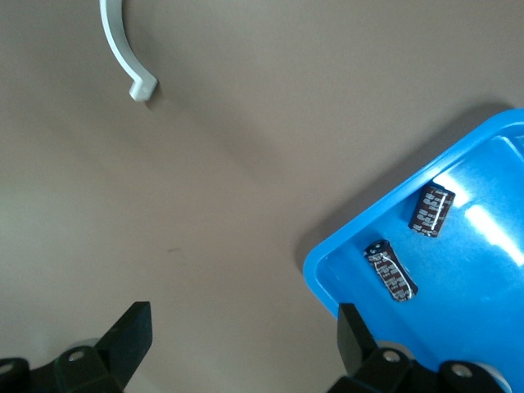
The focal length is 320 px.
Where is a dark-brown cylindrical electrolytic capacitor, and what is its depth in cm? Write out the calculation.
Position in the image: (435, 200)
Endpoints: (420, 233), (441, 187)
Size in pixels = √((441 - 420)² + (233 - 187)²) = 51 px
Physical size ≈ 4.7 cm
Distance = focal length · physical size / size in pixels = 320 · 4.7 / 51 = 29.5 cm
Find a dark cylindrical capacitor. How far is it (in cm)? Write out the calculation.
Position in the image: (379, 254)
Endpoints: (372, 243), (410, 298)
Size in pixels = √((410 - 372)² + (298 - 243)²) = 67 px
Physical size ≈ 6.6 cm
Distance = focal length · physical size / size in pixels = 320 · 6.6 / 67 = 31.5 cm
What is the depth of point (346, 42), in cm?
30.1
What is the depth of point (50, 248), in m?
0.426
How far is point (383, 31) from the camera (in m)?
0.293
